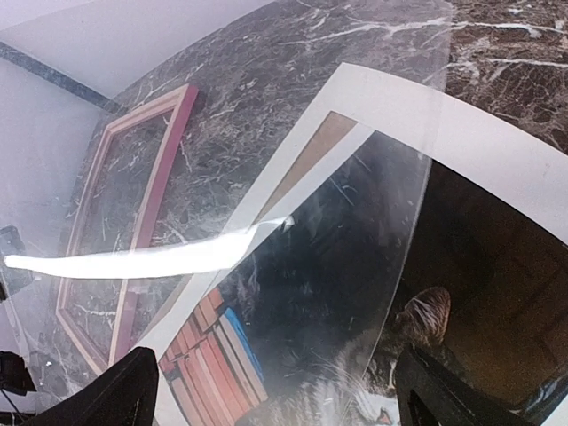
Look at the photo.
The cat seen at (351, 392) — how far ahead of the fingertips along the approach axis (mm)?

39 mm

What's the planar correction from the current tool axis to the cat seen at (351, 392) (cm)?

4.8 cm right and 8.7 cm down

